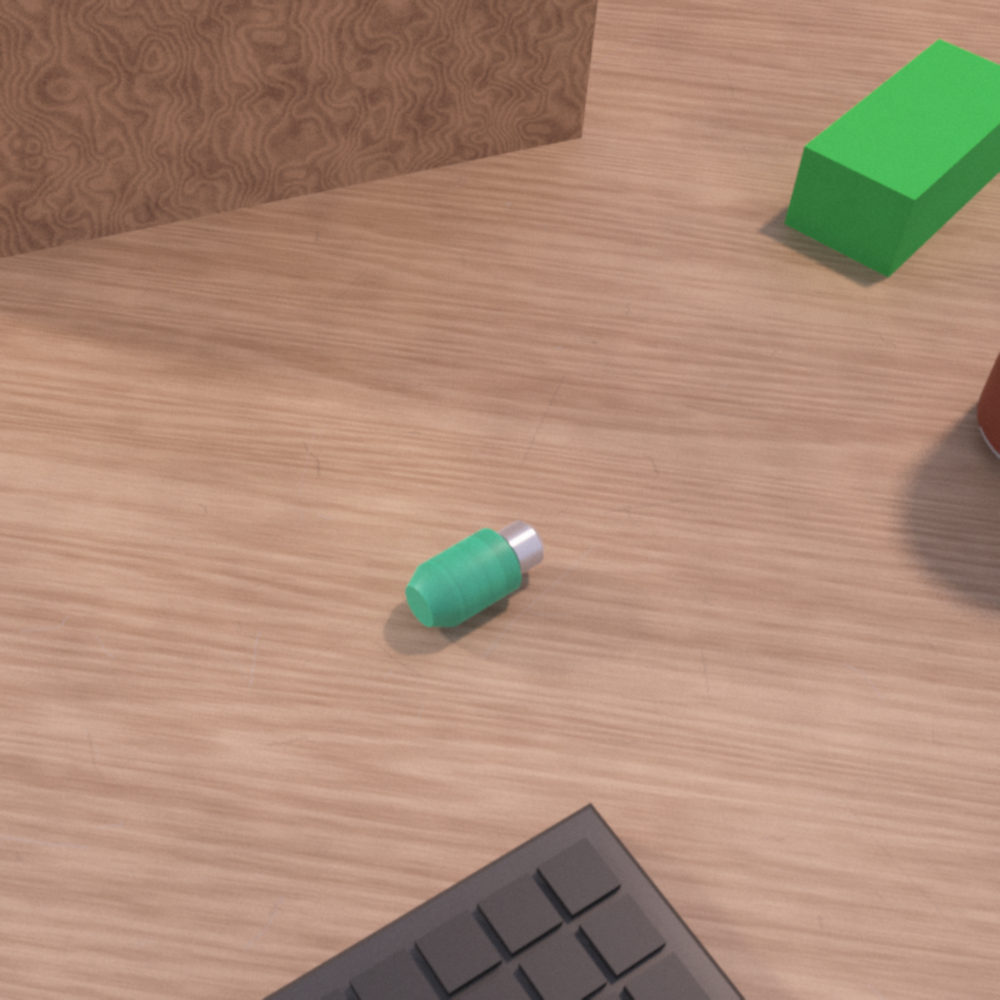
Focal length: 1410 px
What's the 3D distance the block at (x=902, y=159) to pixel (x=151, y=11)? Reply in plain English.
As the crow flies, the block at (x=902, y=159) to pixel (x=151, y=11) is 291 mm.
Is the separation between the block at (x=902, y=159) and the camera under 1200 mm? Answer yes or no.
Yes
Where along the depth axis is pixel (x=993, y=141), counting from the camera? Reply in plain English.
Along the camera's viewing axis, pixel (x=993, y=141) is 586 mm out.
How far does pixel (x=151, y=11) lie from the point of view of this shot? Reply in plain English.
The estimated depth of pixel (x=151, y=11) from the camera is 498 mm.
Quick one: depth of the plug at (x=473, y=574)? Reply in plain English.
From where the picture was taken, the plug at (x=473, y=574) is about 431 mm away.
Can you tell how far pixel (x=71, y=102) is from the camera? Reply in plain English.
From the look of it, pixel (x=71, y=102) is 511 mm from the camera.
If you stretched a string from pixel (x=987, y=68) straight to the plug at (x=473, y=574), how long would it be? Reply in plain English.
The real-world distance between pixel (x=987, y=68) and the plug at (x=473, y=574) is approximately 349 mm.
